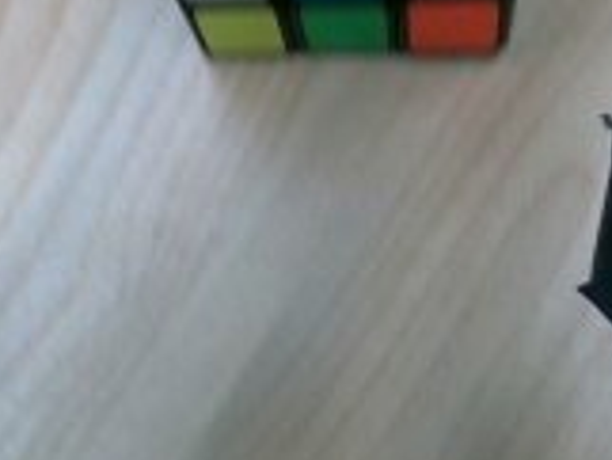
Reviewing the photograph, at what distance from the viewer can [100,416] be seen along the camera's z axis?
13.9 centimetres

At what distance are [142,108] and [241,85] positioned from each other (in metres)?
0.020

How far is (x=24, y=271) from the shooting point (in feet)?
0.488

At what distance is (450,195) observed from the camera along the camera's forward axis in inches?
5.66

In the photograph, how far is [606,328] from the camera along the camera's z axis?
5.30 inches

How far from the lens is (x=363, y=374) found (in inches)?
5.38

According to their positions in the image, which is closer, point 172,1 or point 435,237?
point 435,237

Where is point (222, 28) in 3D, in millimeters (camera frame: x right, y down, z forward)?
(-15, -36, 146)

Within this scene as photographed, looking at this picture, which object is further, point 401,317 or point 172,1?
point 172,1

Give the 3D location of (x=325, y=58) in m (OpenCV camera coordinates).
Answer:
(0.003, -0.032, 0.154)

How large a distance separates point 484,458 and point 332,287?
0.035 metres

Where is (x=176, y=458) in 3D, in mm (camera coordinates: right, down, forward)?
(-21, 37, 136)

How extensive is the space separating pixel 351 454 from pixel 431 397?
0.015 m

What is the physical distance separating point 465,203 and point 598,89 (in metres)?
0.031

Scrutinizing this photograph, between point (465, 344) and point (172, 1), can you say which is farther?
point (172, 1)

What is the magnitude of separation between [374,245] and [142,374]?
4.5 centimetres

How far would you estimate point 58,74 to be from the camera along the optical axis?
16.0 centimetres

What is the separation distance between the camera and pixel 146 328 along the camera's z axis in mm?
143

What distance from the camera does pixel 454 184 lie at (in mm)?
144

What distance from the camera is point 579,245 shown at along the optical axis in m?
0.139

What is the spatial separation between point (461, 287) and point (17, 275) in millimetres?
79
